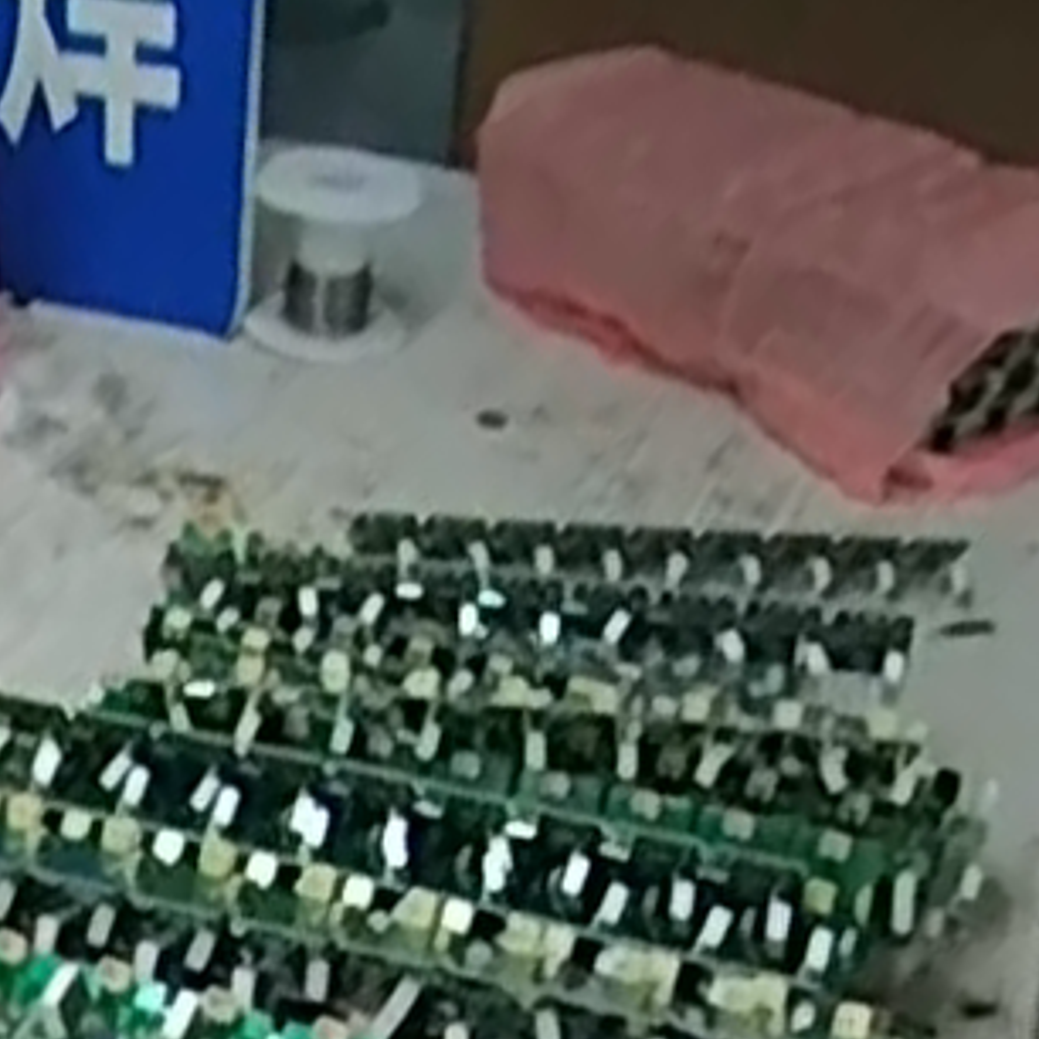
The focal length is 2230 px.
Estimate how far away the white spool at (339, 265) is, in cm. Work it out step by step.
Opposite edges: (333, 147), (333, 360)
Actual size ~ 8.2 cm
Size in the image = 360 - 147 = 213 px
Distance from the camera = focal length * actual size / size in the image = 2230 * 8.2 / 213 = 85.8 cm
